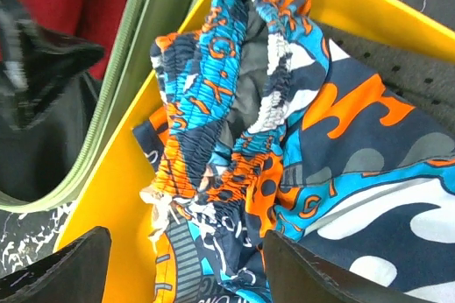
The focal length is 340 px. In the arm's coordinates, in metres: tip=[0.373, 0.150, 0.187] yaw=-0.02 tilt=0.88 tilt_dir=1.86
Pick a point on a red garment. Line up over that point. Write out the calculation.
Red garment: pixel (84, 10)
Going straight down, the gripper lands at: (231, 218)
Gap right in the picture: about -0.112 m
Gap up in the picture: about 0.156 m
Picture right, in the arm's axes = (cos(yaw), sin(yaw)) = (cos(-0.02), sin(-0.02)) = (1.000, -0.020)
Picture up, in the arm's axes = (-sin(yaw), cos(yaw)) = (0.020, 1.000)
Move = gap right * picture right + gap up * picture up = -0.112 * (1.000, -0.020) + 0.156 * (0.020, 1.000) = (-0.109, 0.158) m
Goal = tip + move = (0.373, 0.150) + (-0.109, 0.158) = (0.264, 0.308) m
Length of the move = sqrt((-0.109)^2 + 0.158^2) = 0.192 m
Lined up before moving (within 0.02 m)? 0.192 >= 0.02, so no
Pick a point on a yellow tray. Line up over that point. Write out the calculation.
Yellow tray: pixel (357, 7)
Going straight down, the gripper lands at: (231, 218)
Gap right in the picture: about 0.080 m
Gap up in the picture: about 0.144 m
Picture right, in the arm's axes = (cos(yaw), sin(yaw)) = (cos(-0.02), sin(-0.02)) = (1.000, -0.020)
Picture up, in the arm's axes = (-sin(yaw), cos(yaw)) = (0.020, 1.000)
Move = gap right * picture right + gap up * picture up = 0.080 * (1.000, -0.020) + 0.144 * (0.020, 1.000) = (0.083, 0.142) m
Goal = tip + move = (0.373, 0.150) + (0.083, 0.142) = (0.456, 0.292) m
Length of the move = sqrt(0.083^2 + 0.142^2) = 0.164 m
Lined up before moving (within 0.02 m)? 0.164 >= 0.02, so no
